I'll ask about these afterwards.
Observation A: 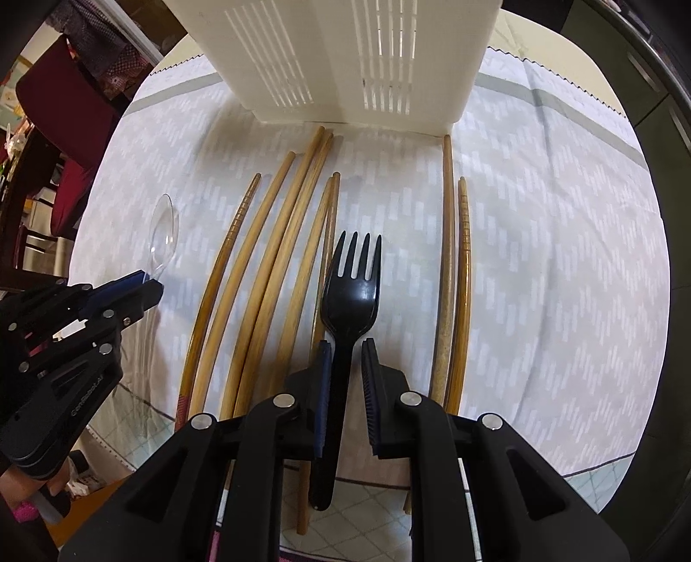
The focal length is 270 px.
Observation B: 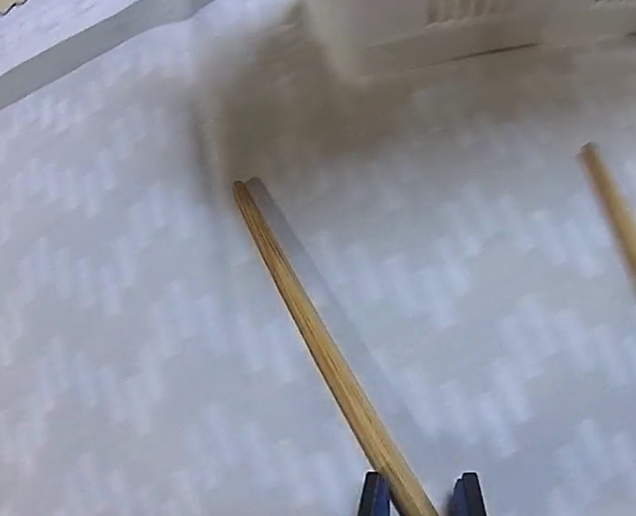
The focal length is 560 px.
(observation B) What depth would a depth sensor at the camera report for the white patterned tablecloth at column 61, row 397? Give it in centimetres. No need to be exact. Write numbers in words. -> Fourteen centimetres
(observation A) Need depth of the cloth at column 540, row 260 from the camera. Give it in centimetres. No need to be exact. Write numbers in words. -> Twelve centimetres
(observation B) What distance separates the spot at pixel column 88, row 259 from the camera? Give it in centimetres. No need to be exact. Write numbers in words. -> Sixteen centimetres
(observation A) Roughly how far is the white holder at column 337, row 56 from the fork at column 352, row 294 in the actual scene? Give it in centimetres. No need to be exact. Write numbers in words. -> Eleven centimetres
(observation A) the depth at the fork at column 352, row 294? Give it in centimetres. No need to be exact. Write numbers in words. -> Thirteen centimetres
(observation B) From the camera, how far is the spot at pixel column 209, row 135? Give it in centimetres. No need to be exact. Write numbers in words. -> Seventeen centimetres
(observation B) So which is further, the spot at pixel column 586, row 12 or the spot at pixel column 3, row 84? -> The spot at pixel column 3, row 84
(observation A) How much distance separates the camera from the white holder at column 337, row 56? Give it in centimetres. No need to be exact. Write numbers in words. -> Nine centimetres
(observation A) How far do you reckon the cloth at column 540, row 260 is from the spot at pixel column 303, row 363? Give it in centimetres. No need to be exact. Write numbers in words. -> Fifteen centimetres
